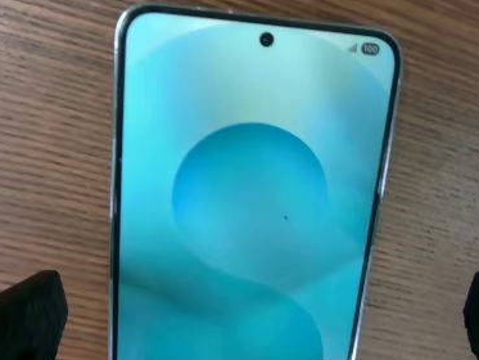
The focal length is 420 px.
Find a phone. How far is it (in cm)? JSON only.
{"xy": [257, 95], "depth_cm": 10.7}
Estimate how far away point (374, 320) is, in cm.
13.4
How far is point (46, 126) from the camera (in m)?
0.109
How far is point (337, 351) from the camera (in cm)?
12.7
